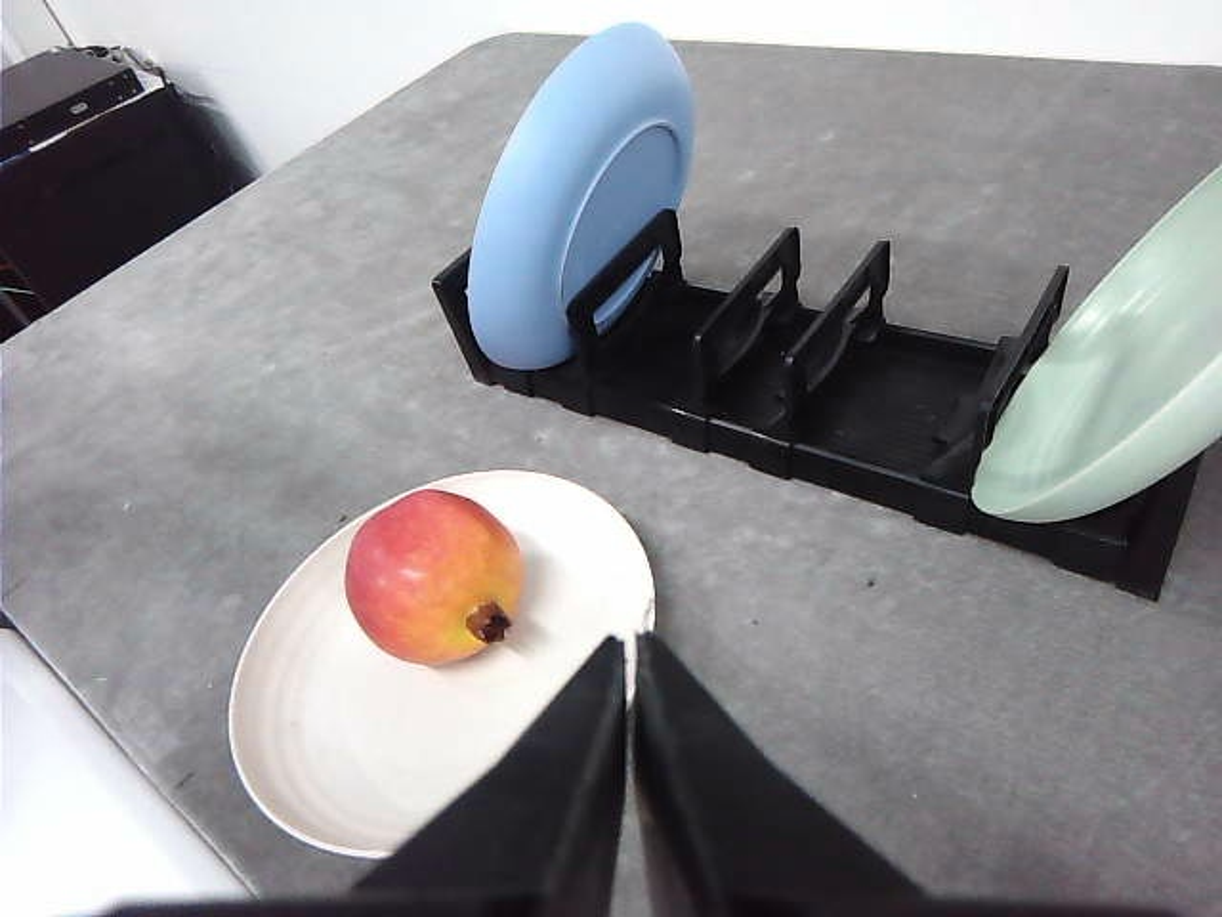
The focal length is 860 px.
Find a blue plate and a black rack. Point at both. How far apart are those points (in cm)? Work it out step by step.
Blue plate: pixel (596, 157), depth ≈ 42.2 cm
Black rack: pixel (850, 402), depth ≈ 47.2 cm
Gap across the image ≈ 18.0 cm
Depth gap = 47.2 − 42.2 = 5.0 cm
Straight-line distance = √(gap across the image² + depth gap²) = √(18.0² + 5.0²) = 18.7 cm
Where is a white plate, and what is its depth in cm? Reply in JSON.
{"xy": [354, 744], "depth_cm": 39.1}
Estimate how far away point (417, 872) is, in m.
0.069
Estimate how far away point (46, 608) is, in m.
0.508
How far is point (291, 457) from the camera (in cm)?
55.8
